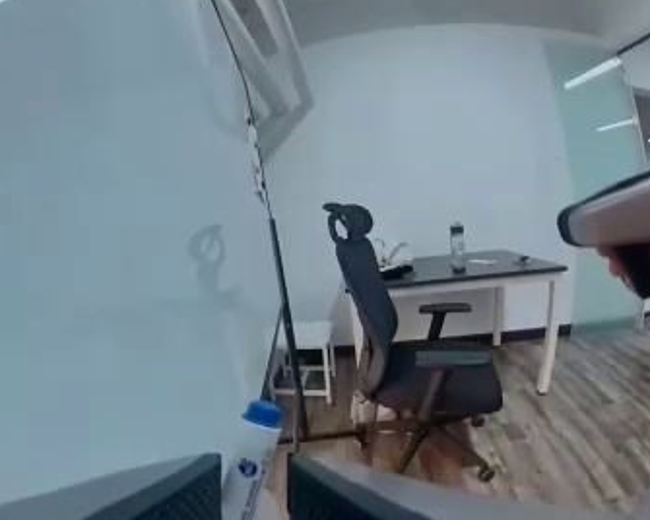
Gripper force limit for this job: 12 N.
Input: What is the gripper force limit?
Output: 12 N
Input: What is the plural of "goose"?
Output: Geese
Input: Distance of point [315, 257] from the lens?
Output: Its depth is about 7.2 ft.
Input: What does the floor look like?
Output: Wood-look planks
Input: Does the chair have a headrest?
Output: Yes, the chair has a headrest.
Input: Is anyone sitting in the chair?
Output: No, it's empty.
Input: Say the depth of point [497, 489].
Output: 3.3 ft.
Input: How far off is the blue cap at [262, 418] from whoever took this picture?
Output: Close to 0.3 ft.
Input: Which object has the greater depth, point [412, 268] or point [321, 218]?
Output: Point [321, 218] is the more distant one.
